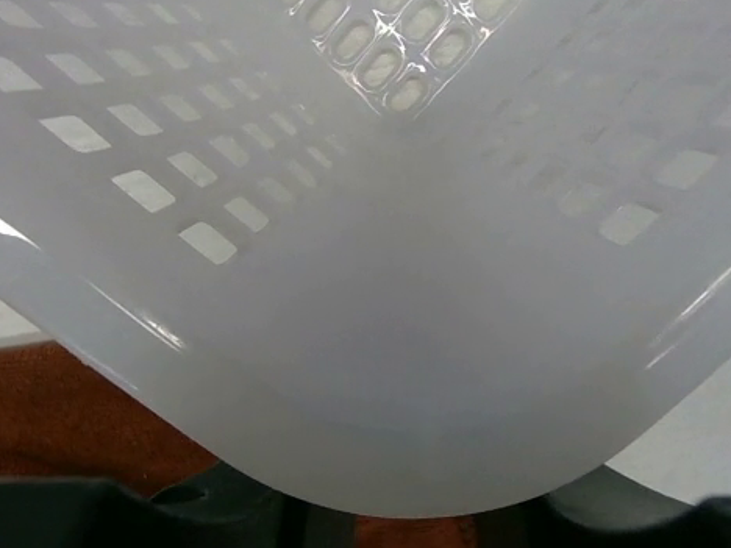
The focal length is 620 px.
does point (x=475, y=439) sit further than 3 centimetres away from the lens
Yes.

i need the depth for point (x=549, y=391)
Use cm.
7.2 centimetres.

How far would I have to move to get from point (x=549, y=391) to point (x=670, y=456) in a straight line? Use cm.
13.9 centimetres.

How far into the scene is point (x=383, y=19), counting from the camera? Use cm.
15.9 centimetres.

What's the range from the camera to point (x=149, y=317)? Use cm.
7.0 centimetres.

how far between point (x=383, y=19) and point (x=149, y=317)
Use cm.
11.7 centimetres.

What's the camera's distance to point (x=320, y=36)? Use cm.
16.0 centimetres.

